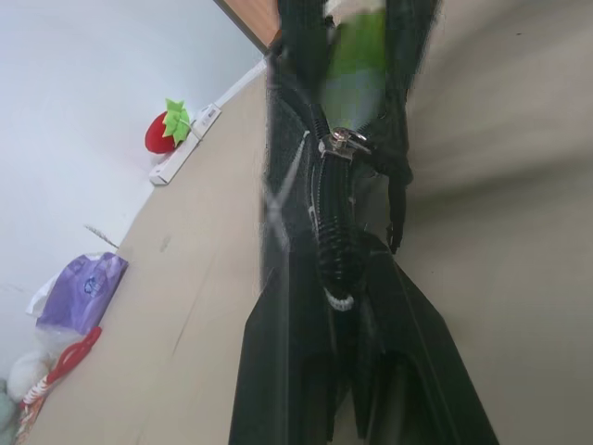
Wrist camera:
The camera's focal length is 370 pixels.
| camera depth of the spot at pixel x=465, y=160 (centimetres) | 16.4 |
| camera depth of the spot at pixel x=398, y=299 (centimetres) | 6.5 |
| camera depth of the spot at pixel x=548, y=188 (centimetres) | 12.6 |
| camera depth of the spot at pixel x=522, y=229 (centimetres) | 12.5 |
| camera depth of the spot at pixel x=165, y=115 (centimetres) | 68.2 |
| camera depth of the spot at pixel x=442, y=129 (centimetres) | 18.9 |
